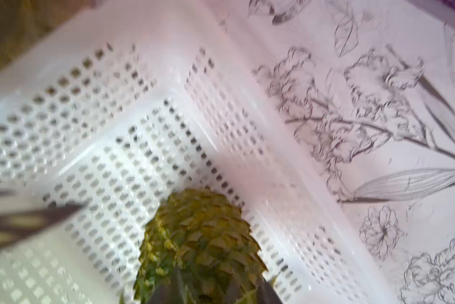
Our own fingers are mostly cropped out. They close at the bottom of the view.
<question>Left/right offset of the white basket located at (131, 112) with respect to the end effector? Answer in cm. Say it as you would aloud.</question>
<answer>left by nine centimetres</answer>
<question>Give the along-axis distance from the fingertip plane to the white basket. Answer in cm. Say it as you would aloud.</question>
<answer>eighteen centimetres</answer>
